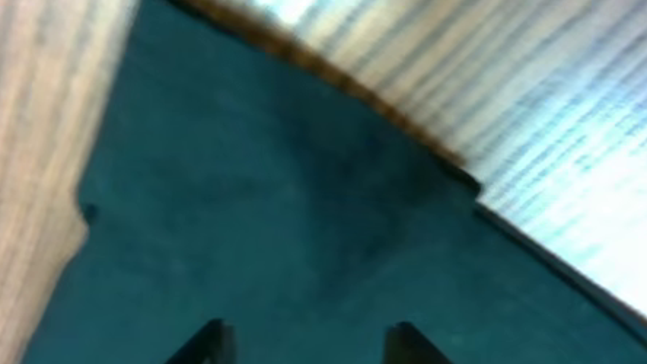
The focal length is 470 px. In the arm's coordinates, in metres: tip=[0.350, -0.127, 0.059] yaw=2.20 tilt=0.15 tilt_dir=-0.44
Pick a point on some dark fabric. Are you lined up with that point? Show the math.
Dark fabric: at (284, 220)
Going straight down, the gripper lands at: (335, 189)
Offset right in the image ~ -0.016 m
Offset up in the image ~ -0.014 m
Image right, in the arm's axes = (cos(yaw), sin(yaw)) = (cos(2.20), sin(2.20)) = (-0.589, 0.808)
Image up, in the arm's axes = (-sin(yaw), cos(yaw)) = (-0.808, -0.589)
Move = offset right * image right + offset up * image up = -0.016 * (-0.589, 0.808) + (-0.014) * (-0.808, -0.589) = (0.021, -0.005) m
New position = tip + move = (0.350, -0.127) + (0.021, -0.005) = (0.371, -0.132) m
Length of the move = sqrt(0.021**2 + (-0.005)**2) = 0.022 m
Lined up (within 0.02 m)? 0.022 >= 0.02, so no
